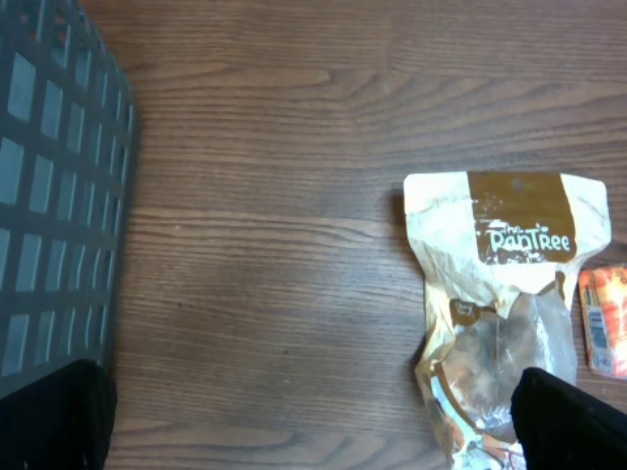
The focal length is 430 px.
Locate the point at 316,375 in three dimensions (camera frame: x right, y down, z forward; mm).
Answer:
(2, 105, 317)

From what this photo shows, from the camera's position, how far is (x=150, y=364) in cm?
32.1

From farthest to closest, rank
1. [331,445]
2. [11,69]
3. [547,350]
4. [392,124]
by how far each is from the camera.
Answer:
[392,124] → [331,445] → [547,350] → [11,69]

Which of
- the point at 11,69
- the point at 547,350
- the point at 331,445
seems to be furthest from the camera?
the point at 331,445

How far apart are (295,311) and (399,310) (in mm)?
78

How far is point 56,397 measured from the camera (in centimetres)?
7.9

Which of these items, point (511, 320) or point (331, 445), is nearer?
point (511, 320)

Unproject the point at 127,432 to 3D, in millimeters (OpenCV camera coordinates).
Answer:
(-140, 149, 315)

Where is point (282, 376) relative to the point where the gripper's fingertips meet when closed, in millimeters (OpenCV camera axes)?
(-22, 72, 223)

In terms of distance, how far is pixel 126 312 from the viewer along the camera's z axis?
0.325 metres

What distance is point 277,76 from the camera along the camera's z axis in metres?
0.348

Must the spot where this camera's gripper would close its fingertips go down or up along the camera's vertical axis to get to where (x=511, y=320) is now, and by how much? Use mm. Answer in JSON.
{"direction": "down", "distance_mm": 22}

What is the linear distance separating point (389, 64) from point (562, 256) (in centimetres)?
19.7

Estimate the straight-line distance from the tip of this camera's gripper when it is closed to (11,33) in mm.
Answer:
181

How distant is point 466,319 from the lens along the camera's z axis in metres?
0.305

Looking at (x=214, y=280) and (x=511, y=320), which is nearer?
(x=511, y=320)

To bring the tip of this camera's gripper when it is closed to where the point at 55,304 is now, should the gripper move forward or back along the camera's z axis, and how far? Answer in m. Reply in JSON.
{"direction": "forward", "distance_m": 0.124}

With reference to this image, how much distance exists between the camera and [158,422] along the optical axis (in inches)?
12.43

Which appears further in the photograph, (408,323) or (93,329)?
(408,323)

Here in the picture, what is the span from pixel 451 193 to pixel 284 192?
0.126 metres

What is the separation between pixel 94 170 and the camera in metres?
0.252

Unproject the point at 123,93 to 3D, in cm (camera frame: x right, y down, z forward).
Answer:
(-13.2, -9.8, 29.1)

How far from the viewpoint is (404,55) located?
34.8 cm

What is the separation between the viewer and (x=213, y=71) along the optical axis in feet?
1.146

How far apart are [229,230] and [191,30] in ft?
0.569

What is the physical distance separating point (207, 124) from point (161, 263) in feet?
0.383

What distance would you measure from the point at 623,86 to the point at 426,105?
0.160 meters
